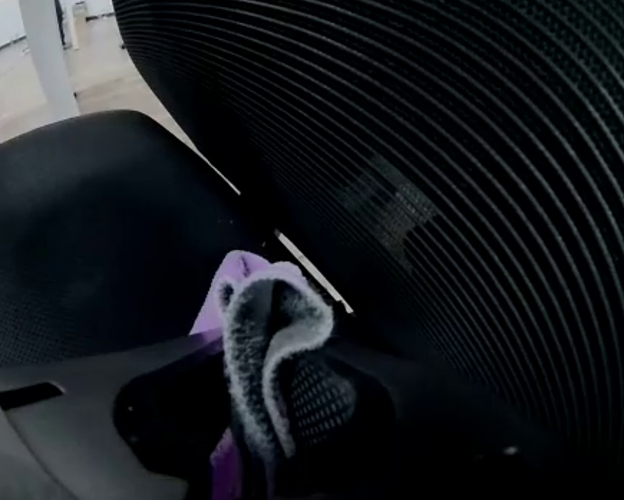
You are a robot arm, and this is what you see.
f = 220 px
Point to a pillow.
The camera can't see the pillow from here.
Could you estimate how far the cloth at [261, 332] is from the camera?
3.6 inches
